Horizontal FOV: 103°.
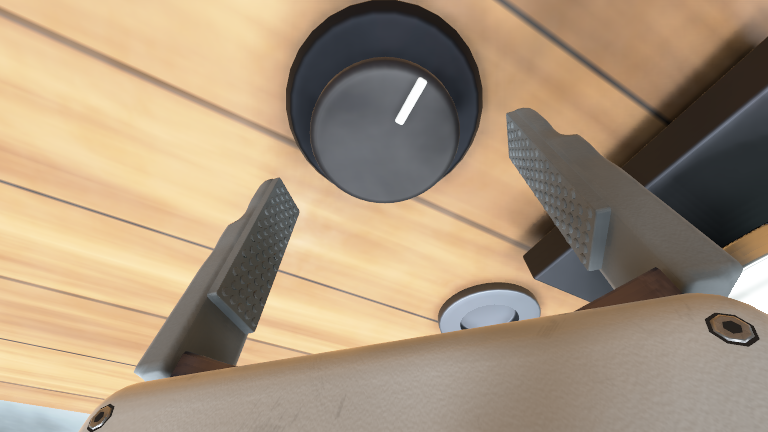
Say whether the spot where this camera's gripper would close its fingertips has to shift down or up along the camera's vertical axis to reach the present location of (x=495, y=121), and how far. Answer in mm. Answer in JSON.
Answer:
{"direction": "up", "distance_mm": 30}

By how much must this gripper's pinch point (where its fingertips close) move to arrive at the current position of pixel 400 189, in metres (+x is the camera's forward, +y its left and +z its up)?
(0.009, -0.005, -0.009)

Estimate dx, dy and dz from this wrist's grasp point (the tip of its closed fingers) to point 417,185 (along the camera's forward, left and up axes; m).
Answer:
(0.007, -0.013, -0.008)

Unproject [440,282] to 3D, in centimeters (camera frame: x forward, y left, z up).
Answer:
(25.6, -4.7, -5.5)

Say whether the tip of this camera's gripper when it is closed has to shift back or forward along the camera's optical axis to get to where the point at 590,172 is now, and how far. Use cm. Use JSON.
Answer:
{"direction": "back", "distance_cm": 6.1}

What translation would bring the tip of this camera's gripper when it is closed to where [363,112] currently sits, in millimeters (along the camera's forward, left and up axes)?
(-15, 12, 21)

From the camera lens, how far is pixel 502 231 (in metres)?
0.22

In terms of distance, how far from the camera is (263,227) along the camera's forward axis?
0.409 feet

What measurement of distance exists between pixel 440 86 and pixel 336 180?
0.06 metres

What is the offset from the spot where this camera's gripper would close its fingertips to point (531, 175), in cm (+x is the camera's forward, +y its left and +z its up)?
(-3.2, -5.0, -0.8)

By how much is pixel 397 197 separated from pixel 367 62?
6.3cm

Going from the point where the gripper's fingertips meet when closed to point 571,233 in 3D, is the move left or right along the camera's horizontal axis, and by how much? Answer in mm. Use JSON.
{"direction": "right", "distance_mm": 51}

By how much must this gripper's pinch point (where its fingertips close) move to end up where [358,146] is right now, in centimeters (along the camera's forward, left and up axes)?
(-0.6, 1.5, 0.9)

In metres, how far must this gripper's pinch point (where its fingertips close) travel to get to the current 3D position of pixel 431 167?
0.02

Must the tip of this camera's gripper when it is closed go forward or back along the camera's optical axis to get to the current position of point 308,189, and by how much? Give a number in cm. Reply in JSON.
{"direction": "forward", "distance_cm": 5.5}

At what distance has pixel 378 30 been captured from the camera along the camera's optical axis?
136mm

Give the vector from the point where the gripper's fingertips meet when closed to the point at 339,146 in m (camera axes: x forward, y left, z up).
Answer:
(-0.006, 0.024, 0.009)

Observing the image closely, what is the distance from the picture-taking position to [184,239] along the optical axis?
0.740 feet

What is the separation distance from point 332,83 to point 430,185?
64 millimetres

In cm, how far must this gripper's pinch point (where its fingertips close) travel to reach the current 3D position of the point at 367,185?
1.6
